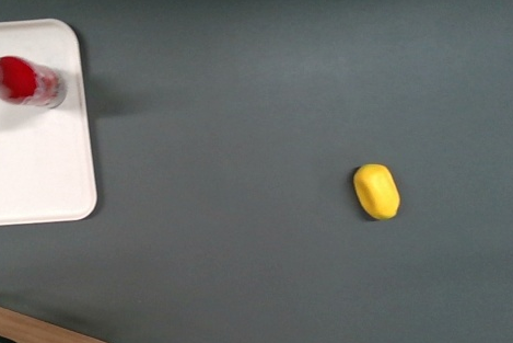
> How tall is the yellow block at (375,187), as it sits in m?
0.047 metres
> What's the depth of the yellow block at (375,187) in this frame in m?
0.558 metres
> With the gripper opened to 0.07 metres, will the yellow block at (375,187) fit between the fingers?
yes
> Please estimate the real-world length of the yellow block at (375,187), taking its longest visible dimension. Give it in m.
0.079 metres
